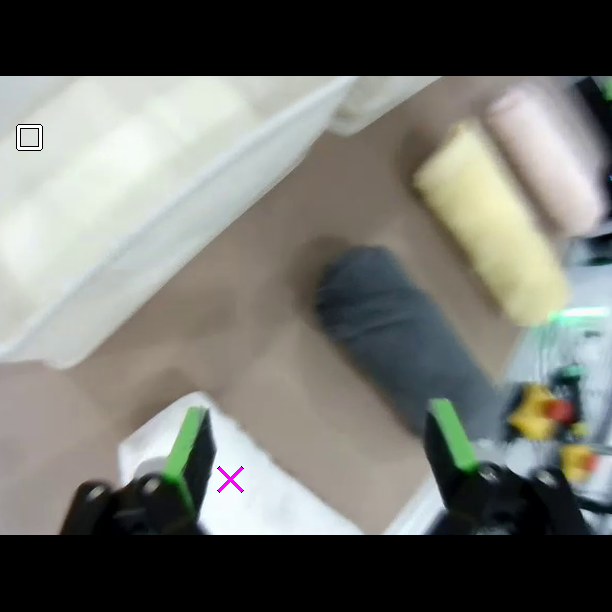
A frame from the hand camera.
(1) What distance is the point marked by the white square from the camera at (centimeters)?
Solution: Roughly 24.6 cm.
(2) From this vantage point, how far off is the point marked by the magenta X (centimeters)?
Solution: Roughly 28.3 cm.
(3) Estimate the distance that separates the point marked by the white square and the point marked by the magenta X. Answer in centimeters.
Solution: Roughly 34.2 cm.
